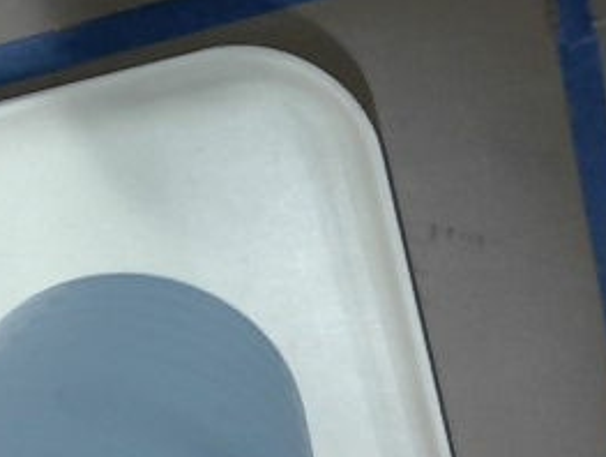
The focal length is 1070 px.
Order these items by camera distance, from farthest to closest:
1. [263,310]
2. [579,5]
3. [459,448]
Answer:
[459,448]
[263,310]
[579,5]

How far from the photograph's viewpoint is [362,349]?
29.8 centimetres

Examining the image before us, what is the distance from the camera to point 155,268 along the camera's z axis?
0.28 metres

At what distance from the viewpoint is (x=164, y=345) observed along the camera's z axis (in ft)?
0.53

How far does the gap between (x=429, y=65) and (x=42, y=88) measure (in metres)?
0.10

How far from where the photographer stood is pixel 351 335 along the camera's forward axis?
295 millimetres

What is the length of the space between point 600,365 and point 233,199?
114mm

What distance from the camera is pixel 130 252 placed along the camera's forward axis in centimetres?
28.1

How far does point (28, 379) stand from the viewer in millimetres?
145

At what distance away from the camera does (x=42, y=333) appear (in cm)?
16.2

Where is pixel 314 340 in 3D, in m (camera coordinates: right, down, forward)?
(0.003, 0.031, 0.296)

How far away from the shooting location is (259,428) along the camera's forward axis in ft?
0.50

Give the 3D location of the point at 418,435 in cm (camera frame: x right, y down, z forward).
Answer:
(3.3, 5.9, 31.0)

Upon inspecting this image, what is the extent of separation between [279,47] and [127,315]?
0.11 m

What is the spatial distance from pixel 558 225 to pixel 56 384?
0.17 meters

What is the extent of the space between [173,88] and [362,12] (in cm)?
5.0

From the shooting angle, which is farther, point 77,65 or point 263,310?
point 263,310

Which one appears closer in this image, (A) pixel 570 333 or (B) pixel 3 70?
(B) pixel 3 70

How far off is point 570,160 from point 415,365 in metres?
0.07

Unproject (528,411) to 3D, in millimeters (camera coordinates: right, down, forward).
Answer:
(64, 52, 312)

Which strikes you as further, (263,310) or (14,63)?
(263,310)

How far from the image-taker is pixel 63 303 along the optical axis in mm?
174

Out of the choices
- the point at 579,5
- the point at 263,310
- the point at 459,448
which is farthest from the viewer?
the point at 459,448
